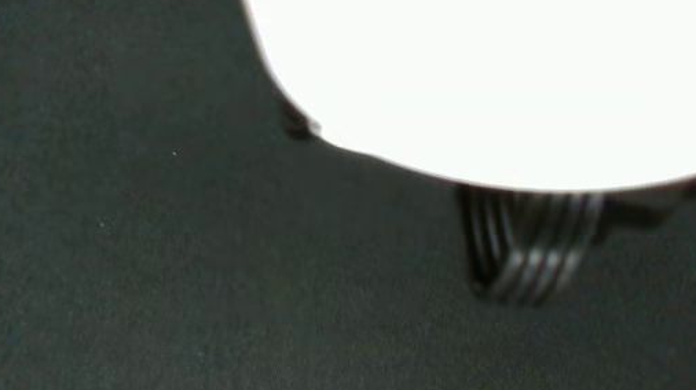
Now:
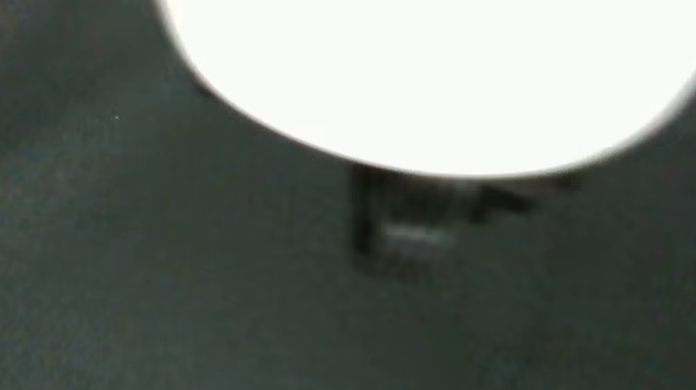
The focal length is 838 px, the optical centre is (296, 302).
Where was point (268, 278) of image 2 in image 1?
[369, 314]
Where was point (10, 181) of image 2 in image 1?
[36, 182]
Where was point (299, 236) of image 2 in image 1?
[410, 262]
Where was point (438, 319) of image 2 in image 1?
[593, 374]
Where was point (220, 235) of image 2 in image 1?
[307, 257]
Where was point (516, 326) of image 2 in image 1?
out of view
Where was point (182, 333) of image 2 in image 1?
[255, 381]
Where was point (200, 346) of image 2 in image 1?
out of view
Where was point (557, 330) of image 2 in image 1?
out of view
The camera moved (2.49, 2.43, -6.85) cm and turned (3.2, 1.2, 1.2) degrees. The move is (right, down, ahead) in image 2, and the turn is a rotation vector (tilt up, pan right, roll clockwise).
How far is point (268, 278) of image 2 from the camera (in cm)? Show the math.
In image 1: (369, 314)
Lens distortion: small
With the camera's turn undone = (369, 314) rotated by (-3.2, -1.2, -1.2) degrees = (352, 359)
Shift in x = 352 − 268 = 84 px
Pixels from centre = 352 − 296 = 56 px
Depth = (focal length × move right − pixels from centre × move ahead) / shift = (838 × 2.49 − 56 × (-6.85)) / 84 = (2086.62 − (-383.6)) / 84 = 2470.22 / 84 = 29.4 cm
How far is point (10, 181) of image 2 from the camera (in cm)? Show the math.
In image 1: (36, 182)
Lens distortion: small
With the camera's turn undone = (36, 182) rotated by (-3.2, -1.2, -1.2) degrees = (16, 234)
Shift in y = 234 − 181 = 53 px
Pixels from centre = 234 − 302 = -68 px
Depth = (focal length × move down − pixels from centre × move ahead) / shift = (838 × 2.43 − (-68) × (-6.85)) / 53 = (2036.34 − 465.8) / 53 = 1570.54 / 53 = 29.6 cm
